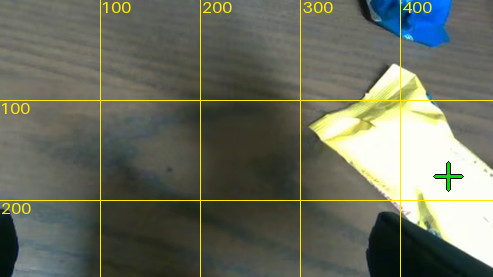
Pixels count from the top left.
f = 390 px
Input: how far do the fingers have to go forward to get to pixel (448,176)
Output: 6.8 cm
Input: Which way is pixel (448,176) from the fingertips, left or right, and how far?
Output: right by 11.8 cm
